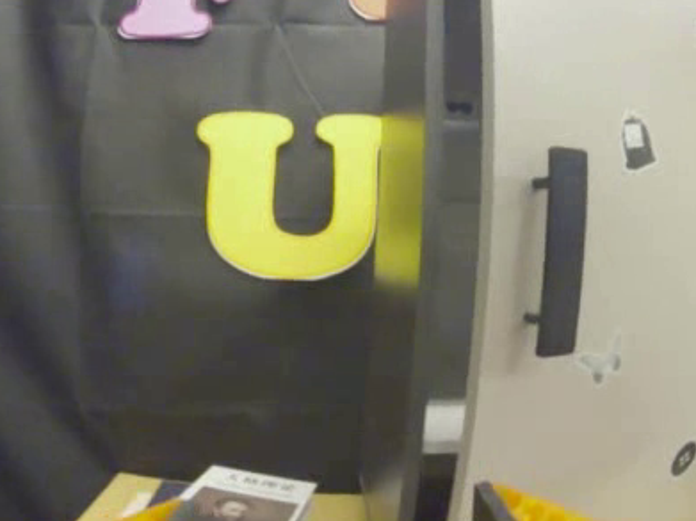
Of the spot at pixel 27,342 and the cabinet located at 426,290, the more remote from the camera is the spot at pixel 27,342.
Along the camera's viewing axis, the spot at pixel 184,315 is 0.95 meters out.
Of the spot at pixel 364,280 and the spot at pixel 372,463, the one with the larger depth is the spot at pixel 364,280.
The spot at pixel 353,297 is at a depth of 0.97 meters.
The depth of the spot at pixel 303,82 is 1.00 meters.
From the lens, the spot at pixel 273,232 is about 0.96 meters away.
